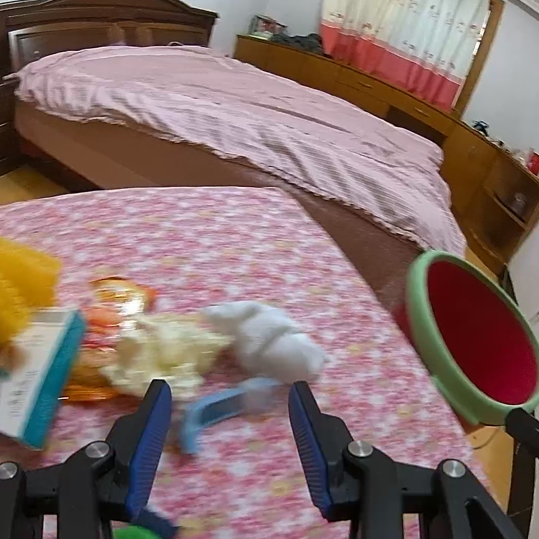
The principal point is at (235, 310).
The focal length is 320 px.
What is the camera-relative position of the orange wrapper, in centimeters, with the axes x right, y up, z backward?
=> (-7.9, 0.4, -21.6)
